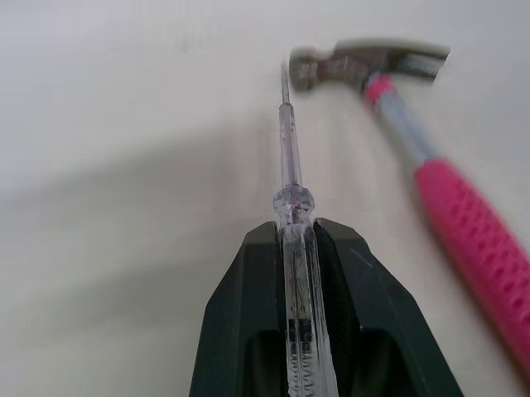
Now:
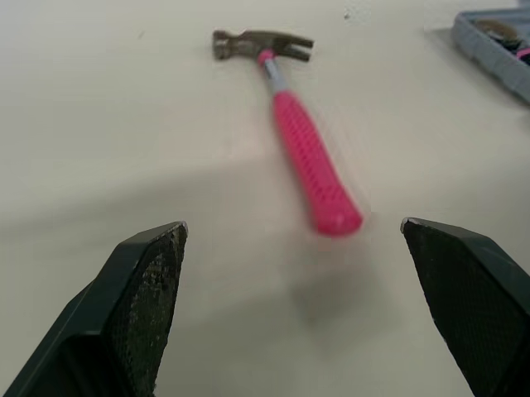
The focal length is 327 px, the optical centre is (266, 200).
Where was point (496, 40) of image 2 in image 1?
out of view
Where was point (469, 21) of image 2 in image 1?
out of view
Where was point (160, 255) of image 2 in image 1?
on the gripper
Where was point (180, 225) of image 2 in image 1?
on the gripper
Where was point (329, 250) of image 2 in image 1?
out of view
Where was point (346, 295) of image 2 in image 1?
out of view
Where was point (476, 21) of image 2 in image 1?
out of view
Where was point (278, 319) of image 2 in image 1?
out of view
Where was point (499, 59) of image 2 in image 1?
out of view
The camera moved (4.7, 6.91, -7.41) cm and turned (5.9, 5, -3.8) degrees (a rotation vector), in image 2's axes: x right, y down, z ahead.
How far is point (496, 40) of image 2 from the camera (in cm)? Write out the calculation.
In image 1: out of view, so can't triangulate
Estimated depth ≈ 24.5 cm
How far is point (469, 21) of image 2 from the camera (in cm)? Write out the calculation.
In image 1: out of view, so can't triangulate
Estimated depth ≈ 26.0 cm
